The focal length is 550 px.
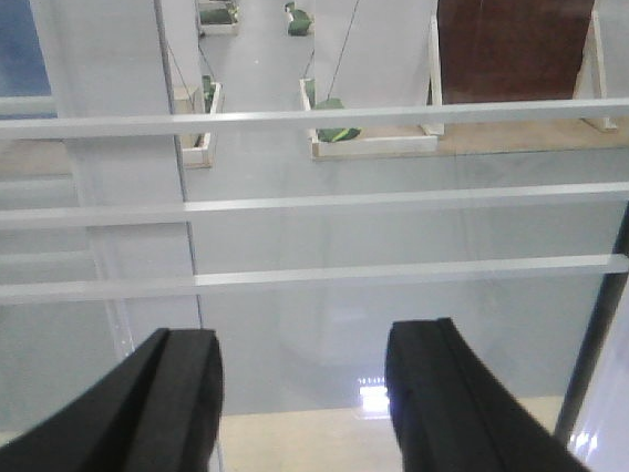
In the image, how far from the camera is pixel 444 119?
373 mm

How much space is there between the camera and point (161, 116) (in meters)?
0.376

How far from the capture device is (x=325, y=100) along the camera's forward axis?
0.387 metres

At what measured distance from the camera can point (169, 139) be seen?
15.06 inches

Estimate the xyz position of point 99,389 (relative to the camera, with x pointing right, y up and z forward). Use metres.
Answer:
(-0.035, -0.025, 0.090)

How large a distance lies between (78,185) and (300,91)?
6.93 inches

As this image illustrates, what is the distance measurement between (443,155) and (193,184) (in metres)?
0.186

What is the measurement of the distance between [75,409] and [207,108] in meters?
0.327

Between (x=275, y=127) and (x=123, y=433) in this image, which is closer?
(x=123, y=433)

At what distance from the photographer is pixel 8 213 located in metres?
0.411

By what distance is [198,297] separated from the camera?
0.460m

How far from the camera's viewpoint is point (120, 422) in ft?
0.263

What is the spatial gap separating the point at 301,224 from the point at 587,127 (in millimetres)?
217

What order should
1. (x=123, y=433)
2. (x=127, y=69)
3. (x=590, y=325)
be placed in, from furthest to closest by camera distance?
(x=590, y=325), (x=127, y=69), (x=123, y=433)

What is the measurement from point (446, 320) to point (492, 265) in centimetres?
35.2

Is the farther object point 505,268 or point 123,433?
point 505,268

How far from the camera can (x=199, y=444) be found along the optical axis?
0.289 ft

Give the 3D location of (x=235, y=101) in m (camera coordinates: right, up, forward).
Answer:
(-0.056, 0.096, 0.386)

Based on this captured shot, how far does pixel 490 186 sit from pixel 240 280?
208 millimetres

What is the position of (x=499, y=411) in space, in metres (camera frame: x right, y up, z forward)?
(0.028, -0.026, 0.084)

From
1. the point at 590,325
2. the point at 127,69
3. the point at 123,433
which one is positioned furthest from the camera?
the point at 590,325

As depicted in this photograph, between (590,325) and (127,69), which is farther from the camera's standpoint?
(590,325)

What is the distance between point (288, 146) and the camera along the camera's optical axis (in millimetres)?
396
